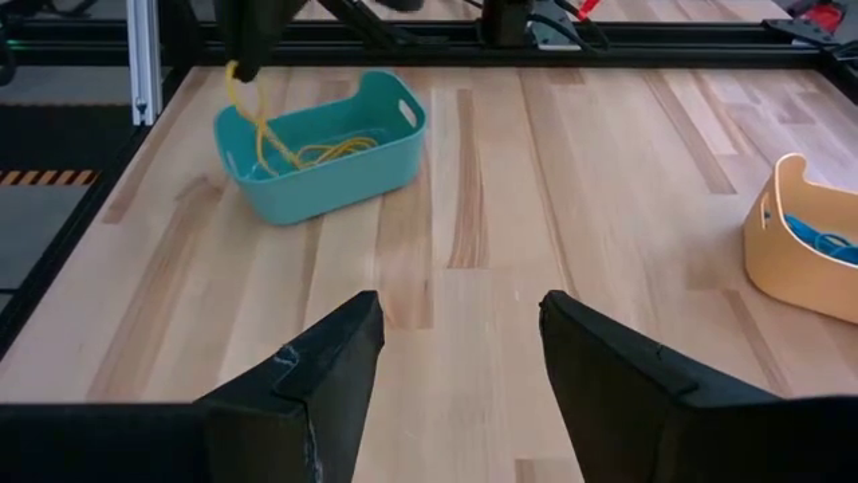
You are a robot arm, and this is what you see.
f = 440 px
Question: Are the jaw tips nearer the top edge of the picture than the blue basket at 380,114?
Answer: no

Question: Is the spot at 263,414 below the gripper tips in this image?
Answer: yes

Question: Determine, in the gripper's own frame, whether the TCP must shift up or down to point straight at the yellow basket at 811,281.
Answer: down

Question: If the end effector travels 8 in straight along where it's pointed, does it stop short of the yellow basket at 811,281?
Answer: no

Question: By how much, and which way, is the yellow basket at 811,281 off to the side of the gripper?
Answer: right by 23.3 cm

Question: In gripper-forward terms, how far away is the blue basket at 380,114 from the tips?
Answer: roughly 31.8 cm

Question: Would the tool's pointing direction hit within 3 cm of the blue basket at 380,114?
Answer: no

